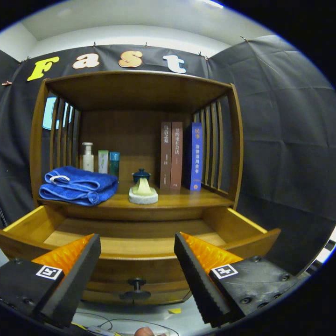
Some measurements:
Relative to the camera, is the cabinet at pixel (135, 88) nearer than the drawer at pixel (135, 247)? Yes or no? No
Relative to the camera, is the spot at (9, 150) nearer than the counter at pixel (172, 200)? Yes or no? No
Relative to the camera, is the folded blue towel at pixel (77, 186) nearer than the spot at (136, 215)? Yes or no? Yes
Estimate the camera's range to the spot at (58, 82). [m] About 0.273 metres
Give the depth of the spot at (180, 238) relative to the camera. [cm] About 12.4 centimetres
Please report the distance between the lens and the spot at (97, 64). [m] About 0.944 metres
